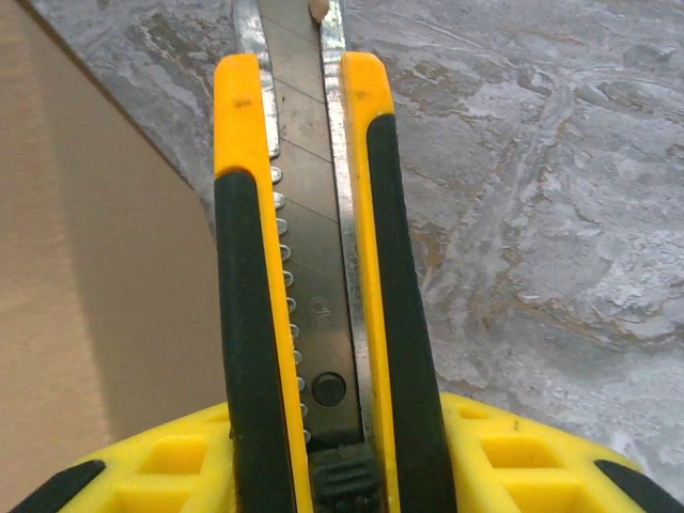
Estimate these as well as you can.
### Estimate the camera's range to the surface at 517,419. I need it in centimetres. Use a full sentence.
Along the camera's viewing axis, the surface at 517,419 is 7.4 cm out.

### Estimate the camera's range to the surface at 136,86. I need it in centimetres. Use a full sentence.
Along the camera's viewing axis, the surface at 136,86 is 32.7 cm out.

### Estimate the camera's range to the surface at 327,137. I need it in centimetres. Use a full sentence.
Along the camera's viewing axis, the surface at 327,137 is 7.9 cm out.

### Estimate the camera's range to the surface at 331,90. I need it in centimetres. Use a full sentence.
Along the camera's viewing axis, the surface at 331,90 is 7.8 cm out.

